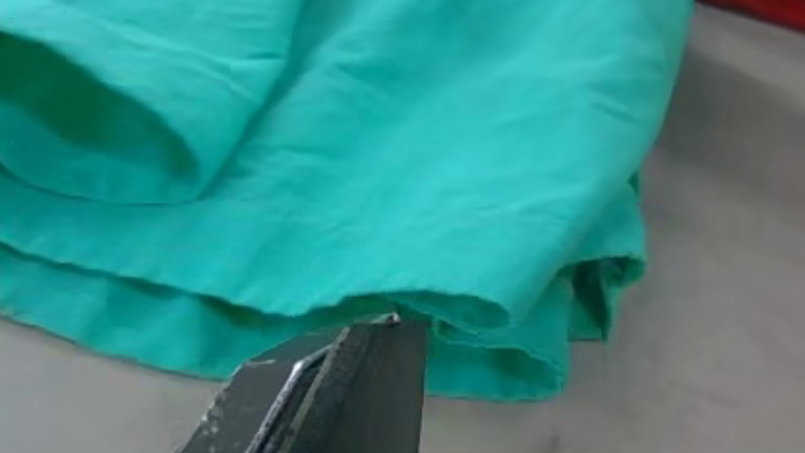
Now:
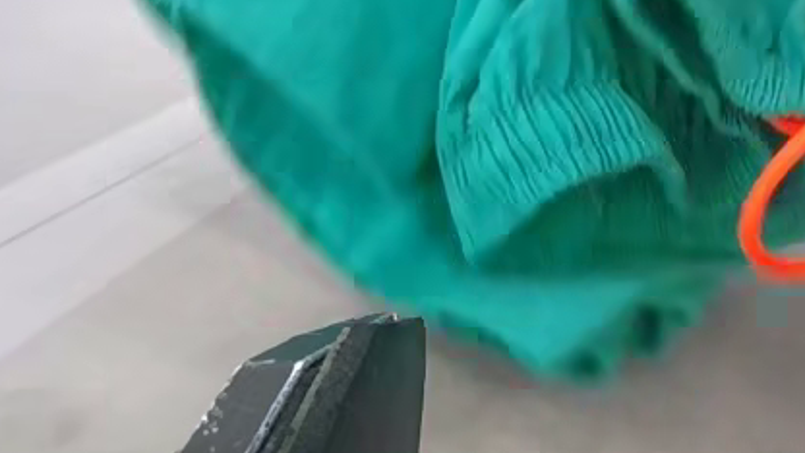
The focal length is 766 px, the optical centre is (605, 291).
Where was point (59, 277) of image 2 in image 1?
hidden
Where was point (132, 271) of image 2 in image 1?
hidden
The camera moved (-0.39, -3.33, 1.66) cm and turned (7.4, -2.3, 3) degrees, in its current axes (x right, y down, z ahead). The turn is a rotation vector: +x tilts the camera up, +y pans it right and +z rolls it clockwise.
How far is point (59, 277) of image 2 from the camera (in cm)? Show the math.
In image 1: hidden, so can't triangulate
Estimated depth ≈ 22.0 cm
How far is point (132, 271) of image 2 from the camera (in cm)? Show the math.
In image 1: hidden, so can't triangulate
Estimated depth ≈ 22.8 cm
